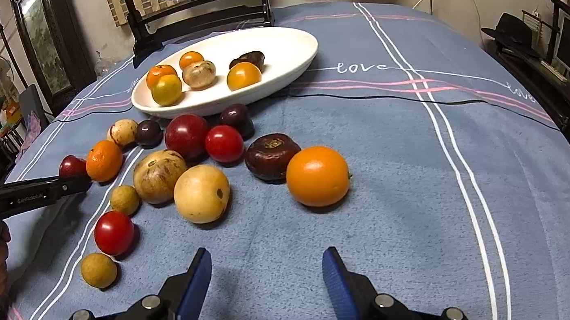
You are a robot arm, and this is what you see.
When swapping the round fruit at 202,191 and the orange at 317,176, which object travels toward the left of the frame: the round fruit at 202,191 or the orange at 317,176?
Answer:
the orange
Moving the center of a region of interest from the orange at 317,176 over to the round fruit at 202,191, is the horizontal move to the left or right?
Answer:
left
